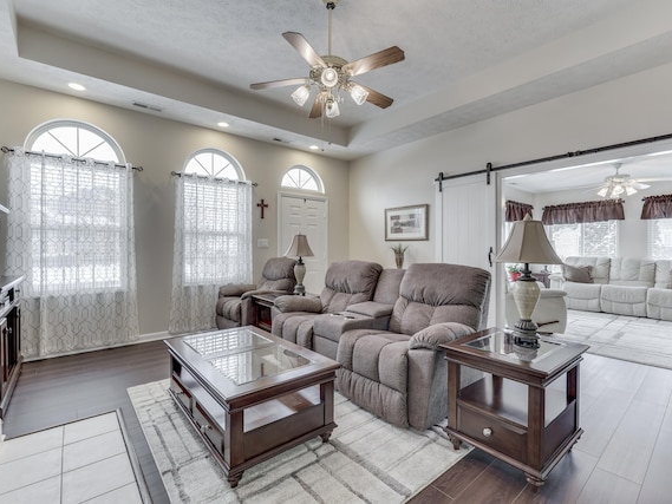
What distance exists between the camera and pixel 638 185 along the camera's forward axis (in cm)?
563

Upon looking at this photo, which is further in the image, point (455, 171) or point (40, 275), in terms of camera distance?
point (455, 171)

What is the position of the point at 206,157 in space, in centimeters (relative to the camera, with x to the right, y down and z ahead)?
(-192, -139, 476)

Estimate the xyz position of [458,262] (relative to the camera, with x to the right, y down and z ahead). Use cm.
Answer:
(175, 15, 463)

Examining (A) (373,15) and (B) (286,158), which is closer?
(A) (373,15)

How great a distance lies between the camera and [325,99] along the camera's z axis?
2.76m

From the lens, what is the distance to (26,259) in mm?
3363

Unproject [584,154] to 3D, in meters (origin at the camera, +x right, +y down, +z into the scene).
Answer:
(2.66, -1.05, 3.51)

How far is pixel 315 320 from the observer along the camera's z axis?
115 inches

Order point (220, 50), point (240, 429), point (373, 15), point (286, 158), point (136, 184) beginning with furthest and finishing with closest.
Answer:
1. point (286, 158)
2. point (136, 184)
3. point (220, 50)
4. point (373, 15)
5. point (240, 429)

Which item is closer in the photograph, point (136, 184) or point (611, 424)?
point (611, 424)

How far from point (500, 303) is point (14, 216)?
5589mm

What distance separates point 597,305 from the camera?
6.05 meters

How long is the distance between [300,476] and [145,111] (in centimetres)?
441

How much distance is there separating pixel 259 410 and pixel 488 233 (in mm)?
3608

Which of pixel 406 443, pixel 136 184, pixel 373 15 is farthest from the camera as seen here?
pixel 136 184

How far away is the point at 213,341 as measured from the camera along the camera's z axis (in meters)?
2.54

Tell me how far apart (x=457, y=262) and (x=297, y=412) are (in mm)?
3485

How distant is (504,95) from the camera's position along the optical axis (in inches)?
143

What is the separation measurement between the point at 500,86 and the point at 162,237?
445 cm

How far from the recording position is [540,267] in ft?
25.6

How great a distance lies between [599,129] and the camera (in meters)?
3.43

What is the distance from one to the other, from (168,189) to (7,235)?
65.1 inches
